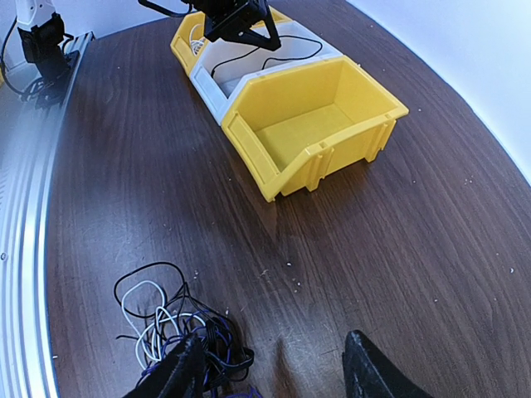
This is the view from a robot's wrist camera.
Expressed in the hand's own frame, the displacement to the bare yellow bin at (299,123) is 37 mm right, 31 mm up and 307 mm forward.
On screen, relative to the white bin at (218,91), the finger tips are lower.
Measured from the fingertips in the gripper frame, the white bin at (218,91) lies 66 mm left, 75 mm up and 295 mm forward.
